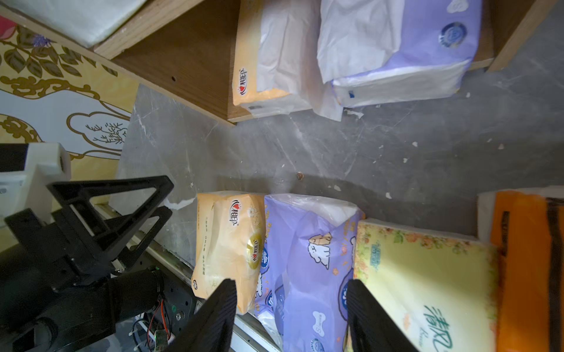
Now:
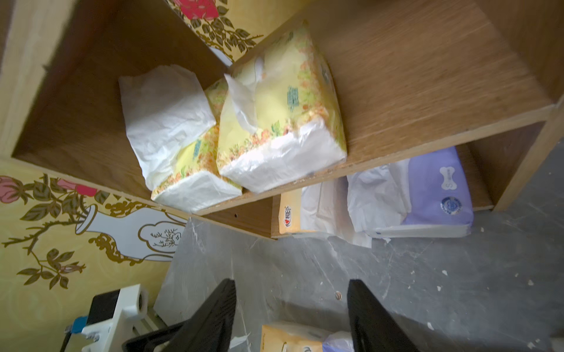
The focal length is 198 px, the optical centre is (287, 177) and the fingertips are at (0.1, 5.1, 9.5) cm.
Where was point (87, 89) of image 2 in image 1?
out of view
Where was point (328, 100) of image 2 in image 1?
out of view
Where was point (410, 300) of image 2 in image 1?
[373, 174]
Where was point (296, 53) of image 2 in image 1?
out of view
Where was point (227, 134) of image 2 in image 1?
out of view
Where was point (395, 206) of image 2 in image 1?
[380, 39]
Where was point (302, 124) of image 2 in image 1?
out of view
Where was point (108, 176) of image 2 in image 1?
out of view
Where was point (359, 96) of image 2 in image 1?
out of view
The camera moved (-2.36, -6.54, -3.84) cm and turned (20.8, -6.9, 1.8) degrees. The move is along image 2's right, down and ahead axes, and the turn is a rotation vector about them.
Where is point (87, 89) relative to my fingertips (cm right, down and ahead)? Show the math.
Same point in image 1: out of view, so can't triangulate
Estimated depth ~ 18.5 cm
Right of the camera ~ -18.7 cm
Down from the camera ~ -7.6 cm
From the fingertips = (right, down, depth) - fingertips = (-18.7, -7.6, 18.5) - (0.1, 5.1, 9.5) = (-18.8, -12.7, 9.0) cm
Would the fingertips close on that exact spot? no
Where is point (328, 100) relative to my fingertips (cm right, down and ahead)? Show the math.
Same point in image 1: out of view, so can't triangulate
Estimated depth ~ 13.7 cm
Right of the camera ~ 2.8 cm
Down from the camera ~ -4.9 cm
From the fingertips = (right, down, depth) - fingertips = (2.8, -4.9, 13.7) - (0.1, 5.1, 9.5) = (2.7, -10.0, 4.2) cm
Would the fingertips close on that exact spot? no
